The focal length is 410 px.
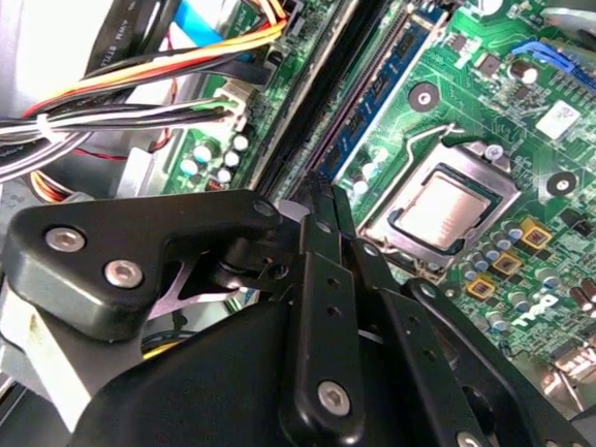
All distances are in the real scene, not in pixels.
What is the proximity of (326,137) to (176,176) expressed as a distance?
76 millimetres

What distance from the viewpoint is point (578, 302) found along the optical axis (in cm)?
21.2

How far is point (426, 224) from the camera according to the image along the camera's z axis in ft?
0.629

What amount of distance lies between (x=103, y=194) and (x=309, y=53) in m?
0.136

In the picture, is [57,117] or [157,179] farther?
[157,179]

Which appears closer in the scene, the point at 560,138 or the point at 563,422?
the point at 563,422

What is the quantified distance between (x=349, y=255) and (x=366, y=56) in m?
0.081

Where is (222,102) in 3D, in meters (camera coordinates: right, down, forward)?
(-0.027, -0.044, 0.147)

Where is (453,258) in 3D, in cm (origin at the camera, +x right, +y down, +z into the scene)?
(7.6, 1.7, 20.1)

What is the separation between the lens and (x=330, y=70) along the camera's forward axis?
0.160 metres

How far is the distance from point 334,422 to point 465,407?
0.031m

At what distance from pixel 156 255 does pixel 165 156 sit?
13.0cm

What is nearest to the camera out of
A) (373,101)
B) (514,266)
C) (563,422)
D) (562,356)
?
(563,422)

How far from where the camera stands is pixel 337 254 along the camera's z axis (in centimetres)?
11.6

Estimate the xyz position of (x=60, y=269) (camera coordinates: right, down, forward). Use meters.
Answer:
(-0.040, 0.008, 0.068)

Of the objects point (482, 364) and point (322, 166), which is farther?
point (322, 166)

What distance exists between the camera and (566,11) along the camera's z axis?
111 millimetres

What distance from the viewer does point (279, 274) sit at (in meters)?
0.117

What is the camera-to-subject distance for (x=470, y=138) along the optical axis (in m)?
0.173

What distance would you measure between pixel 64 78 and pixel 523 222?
225 mm

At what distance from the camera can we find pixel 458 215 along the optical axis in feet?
0.615

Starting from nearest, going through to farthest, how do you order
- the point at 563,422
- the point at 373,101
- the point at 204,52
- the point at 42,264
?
1. the point at 42,264
2. the point at 563,422
3. the point at 204,52
4. the point at 373,101

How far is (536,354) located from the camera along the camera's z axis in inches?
9.37
